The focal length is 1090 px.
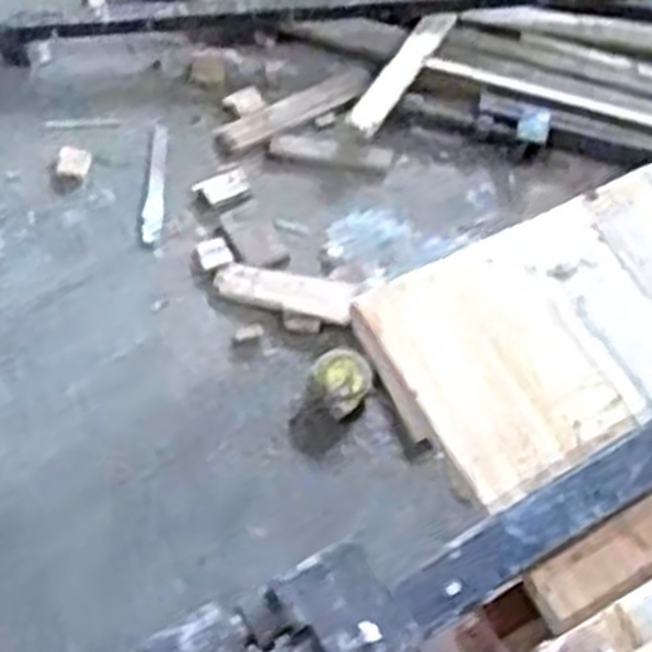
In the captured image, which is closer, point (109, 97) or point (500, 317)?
point (500, 317)

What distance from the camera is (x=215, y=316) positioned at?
4.498 feet

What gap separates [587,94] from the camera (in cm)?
151.5

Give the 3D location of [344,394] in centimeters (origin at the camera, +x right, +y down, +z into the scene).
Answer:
(2.2, 8.1, 129.2)

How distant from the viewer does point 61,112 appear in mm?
1517

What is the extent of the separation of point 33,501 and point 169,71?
661mm

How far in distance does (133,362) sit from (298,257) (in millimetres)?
254

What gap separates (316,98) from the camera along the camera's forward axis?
1.543 m

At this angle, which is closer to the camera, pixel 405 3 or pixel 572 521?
pixel 572 521

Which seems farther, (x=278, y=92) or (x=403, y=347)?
(x=278, y=92)

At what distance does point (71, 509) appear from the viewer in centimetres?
124.1

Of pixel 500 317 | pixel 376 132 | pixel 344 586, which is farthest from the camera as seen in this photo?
pixel 376 132

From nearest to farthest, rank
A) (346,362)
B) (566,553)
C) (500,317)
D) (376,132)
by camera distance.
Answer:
(566,553), (500,317), (346,362), (376,132)

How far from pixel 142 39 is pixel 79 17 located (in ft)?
0.301

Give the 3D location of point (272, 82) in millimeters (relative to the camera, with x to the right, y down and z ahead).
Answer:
(-78, -353, 1574)

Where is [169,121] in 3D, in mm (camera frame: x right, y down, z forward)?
(-226, -296, 1574)

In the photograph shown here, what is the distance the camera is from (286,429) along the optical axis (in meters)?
1.297

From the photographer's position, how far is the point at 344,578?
48.6cm

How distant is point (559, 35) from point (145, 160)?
620 mm

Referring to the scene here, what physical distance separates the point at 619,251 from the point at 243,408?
736mm

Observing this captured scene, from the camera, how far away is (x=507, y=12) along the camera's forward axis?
5.121 feet

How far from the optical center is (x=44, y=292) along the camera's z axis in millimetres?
1380

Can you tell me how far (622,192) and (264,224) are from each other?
2.755 ft
